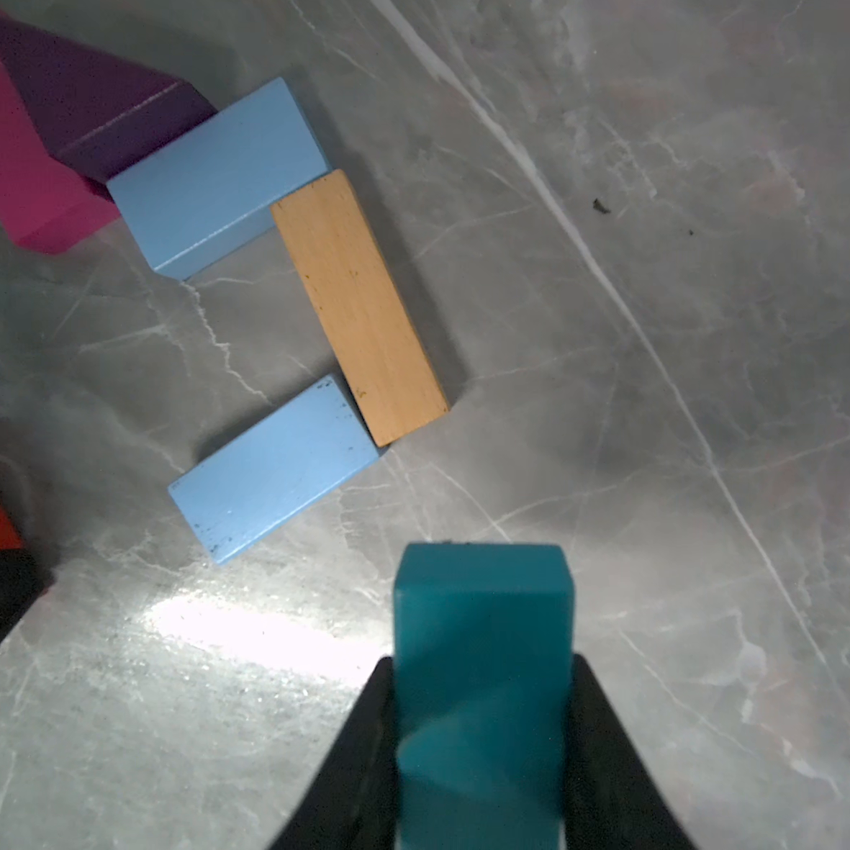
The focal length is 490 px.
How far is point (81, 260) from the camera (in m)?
0.160
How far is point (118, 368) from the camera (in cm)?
16.2
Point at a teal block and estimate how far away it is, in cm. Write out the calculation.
Pixel: (481, 599)
Opposite edges: (395, 697), (567, 697)
Size in the image = 567 − 395 = 172 px
Real size ≈ 2.8 cm
Distance from the camera = focal length × real size / size in the image = 490 × 2.8 / 172 = 8.0 cm
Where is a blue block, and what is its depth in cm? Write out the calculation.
Pixel: (193, 197)
Opposite edges: (134, 237), (310, 131)
Size in the image = √((310 − 134)² + (237 − 131)²) = 205 px
Real size ≈ 6.1 cm
Distance from the camera = focal length × real size / size in the image = 490 × 6.1 / 205 = 14.6 cm
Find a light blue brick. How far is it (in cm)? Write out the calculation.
Pixel: (309, 446)
Opposite edges: (191, 526), (357, 413)
Size in the image = √((357 − 191)² + (526 − 413)²) = 201 px
Real size ≈ 6.1 cm
Distance from the camera = focal length × real size / size in the image = 490 × 6.1 / 201 = 14.9 cm
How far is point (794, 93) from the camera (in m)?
0.157
